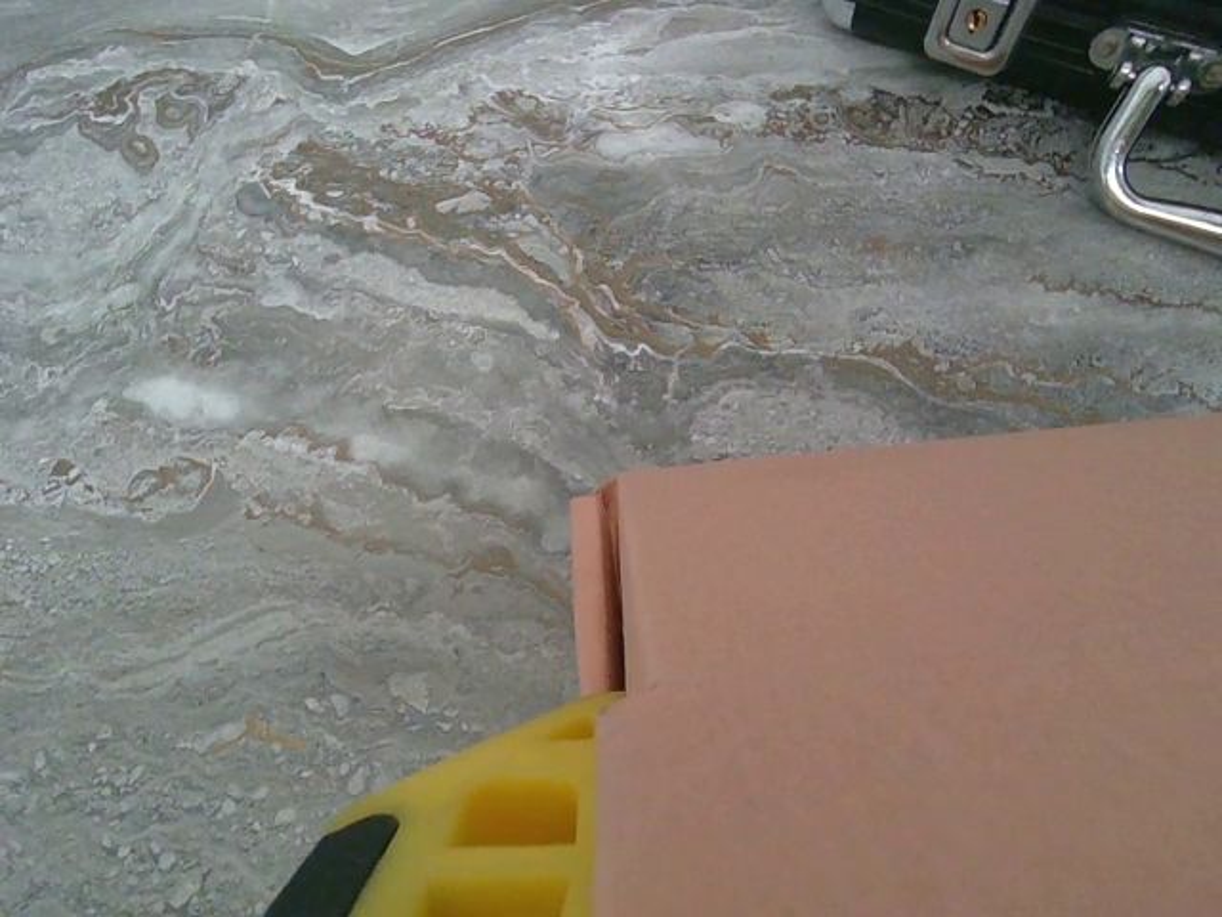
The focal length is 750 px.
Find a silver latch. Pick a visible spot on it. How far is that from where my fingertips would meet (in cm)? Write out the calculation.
Where the fingertips would meet: at (630, 741), depth ~ 9.3 cm
Silver latch: at (974, 37), depth ~ 22.1 cm
Forward = object depth - fingertip depth = 22.1 - 9.3 = 12.8 cm
Right of the fingertips ~ 10.4 cm
Down from the fingertips ~ -16.1 cm
Total distance = sqrt(forward**2 + right**2 + down**2) = sqrt(12.8**2 + 10.4**2 + (-16.1)**2) = 23.0 cm
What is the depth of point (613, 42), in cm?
25.8
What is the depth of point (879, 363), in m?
0.199
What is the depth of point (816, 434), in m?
0.191
